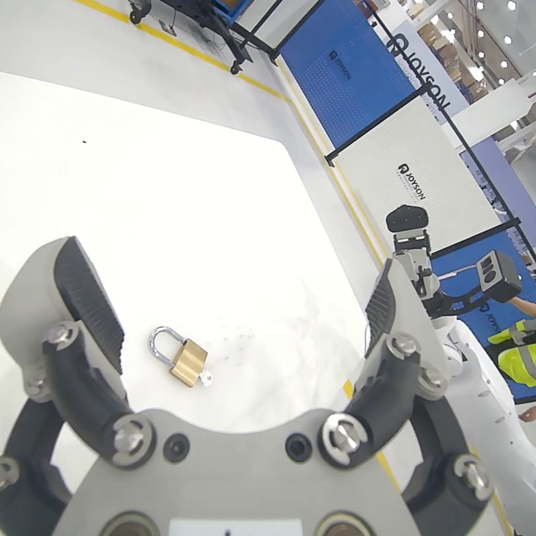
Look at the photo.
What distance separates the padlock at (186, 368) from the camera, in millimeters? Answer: 343 mm or so.
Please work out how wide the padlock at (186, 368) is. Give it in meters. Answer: It's about 0.045 m across.
